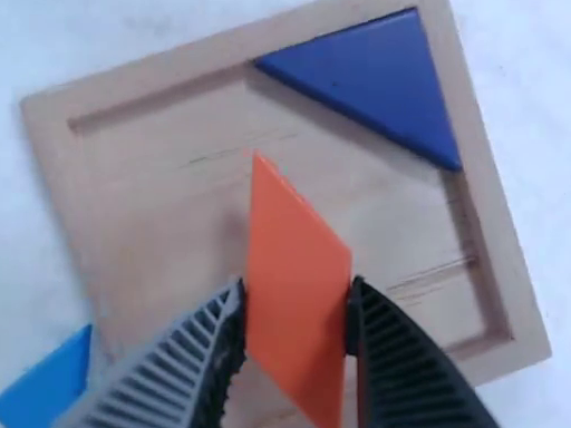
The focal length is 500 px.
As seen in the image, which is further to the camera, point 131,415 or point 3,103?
point 3,103

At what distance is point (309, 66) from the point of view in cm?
13.9

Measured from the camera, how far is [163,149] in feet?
0.47

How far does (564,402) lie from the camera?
6.16 inches

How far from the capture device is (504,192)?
153mm

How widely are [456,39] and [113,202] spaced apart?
10.7 centimetres

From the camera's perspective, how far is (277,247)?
0.12 metres

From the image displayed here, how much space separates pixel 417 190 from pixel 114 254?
8.9 centimetres

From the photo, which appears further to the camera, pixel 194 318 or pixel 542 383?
pixel 542 383

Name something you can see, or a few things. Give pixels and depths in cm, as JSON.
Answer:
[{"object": "square wooden tray", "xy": [235, 42], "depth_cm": 13.8}, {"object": "dark blue triangle", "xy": [379, 77], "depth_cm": 14.0}, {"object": "orange parallelogram", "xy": [296, 300], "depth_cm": 11.7}]

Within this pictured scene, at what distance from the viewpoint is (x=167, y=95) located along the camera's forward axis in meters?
0.14

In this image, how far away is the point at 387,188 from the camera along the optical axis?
0.487 feet

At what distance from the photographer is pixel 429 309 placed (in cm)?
15.1

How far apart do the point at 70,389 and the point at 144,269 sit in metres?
0.04

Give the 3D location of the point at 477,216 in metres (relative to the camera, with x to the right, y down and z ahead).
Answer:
(0.056, 0.001, 0.147)

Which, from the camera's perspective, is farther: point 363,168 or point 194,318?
point 363,168

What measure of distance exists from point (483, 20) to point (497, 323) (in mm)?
91

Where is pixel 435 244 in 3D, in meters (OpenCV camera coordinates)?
(0.044, 0.009, 0.150)
